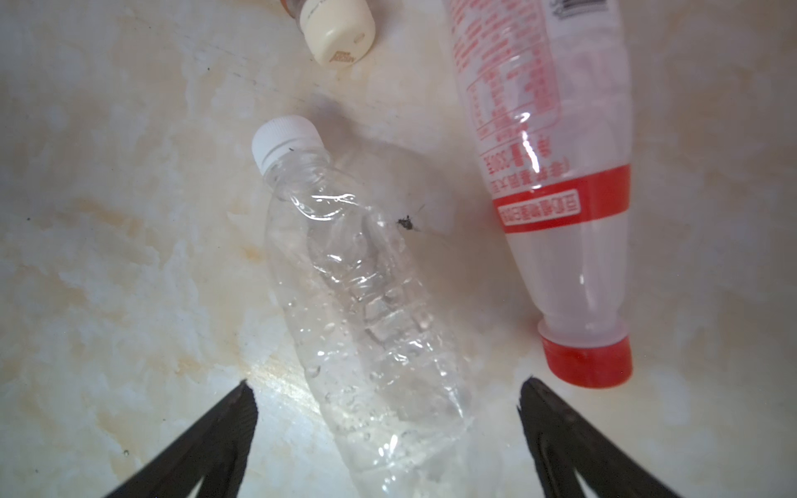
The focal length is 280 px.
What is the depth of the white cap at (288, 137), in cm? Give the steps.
Actual span ≈ 3.0 cm
Edges: (253, 154), (314, 126)
Span in pixels = √((314 − 253)² + (154 − 126)²) = 67 px
Depth = focal length × actual span / span in pixels = 280 × 3.0 / 67 = 12.5 cm
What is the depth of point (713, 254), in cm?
12.5
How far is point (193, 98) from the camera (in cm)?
16.2
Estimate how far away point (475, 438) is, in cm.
13.7
